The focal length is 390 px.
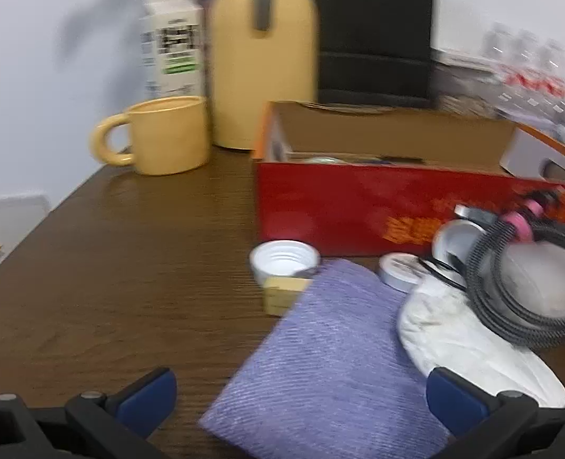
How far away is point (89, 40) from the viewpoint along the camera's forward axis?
0.668 meters

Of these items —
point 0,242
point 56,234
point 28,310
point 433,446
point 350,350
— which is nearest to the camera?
point 433,446

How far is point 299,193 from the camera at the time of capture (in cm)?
25.1

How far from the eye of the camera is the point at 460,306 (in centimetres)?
19.7

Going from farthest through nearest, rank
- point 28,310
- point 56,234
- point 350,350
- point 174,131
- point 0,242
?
point 0,242 → point 174,131 → point 56,234 → point 28,310 → point 350,350

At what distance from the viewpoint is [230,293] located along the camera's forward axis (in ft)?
0.801

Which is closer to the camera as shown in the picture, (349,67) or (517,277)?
(517,277)

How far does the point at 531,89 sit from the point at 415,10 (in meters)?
0.290

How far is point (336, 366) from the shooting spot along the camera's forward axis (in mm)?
173

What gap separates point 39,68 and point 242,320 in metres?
0.809

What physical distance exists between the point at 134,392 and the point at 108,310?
0.142 metres

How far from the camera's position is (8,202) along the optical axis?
2.743ft

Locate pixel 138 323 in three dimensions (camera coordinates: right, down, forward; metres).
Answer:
(-0.086, 0.054, 0.219)

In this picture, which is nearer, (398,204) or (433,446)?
(433,446)

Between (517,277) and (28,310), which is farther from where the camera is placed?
(28,310)

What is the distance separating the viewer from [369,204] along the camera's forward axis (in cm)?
25.3

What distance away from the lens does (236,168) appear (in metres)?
0.450

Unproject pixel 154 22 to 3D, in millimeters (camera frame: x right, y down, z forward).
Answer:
(-186, -303, 492)

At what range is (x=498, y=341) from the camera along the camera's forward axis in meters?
0.177

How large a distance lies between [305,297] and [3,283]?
0.243m

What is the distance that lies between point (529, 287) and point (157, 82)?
53.6 centimetres

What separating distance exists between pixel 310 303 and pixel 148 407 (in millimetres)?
108

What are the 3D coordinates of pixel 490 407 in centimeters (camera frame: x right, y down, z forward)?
(5.7, 4.8, 8.9)
